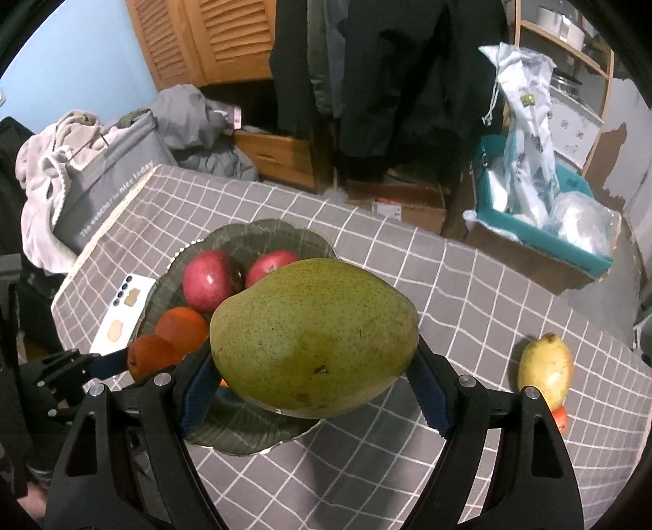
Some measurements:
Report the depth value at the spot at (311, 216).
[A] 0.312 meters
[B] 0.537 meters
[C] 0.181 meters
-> [A]
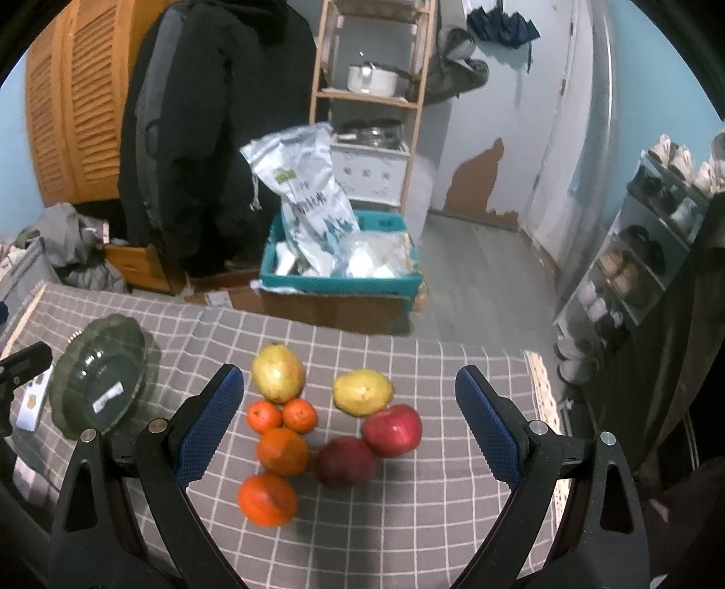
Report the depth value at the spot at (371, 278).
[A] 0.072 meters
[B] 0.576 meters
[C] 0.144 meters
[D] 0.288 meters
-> [B]
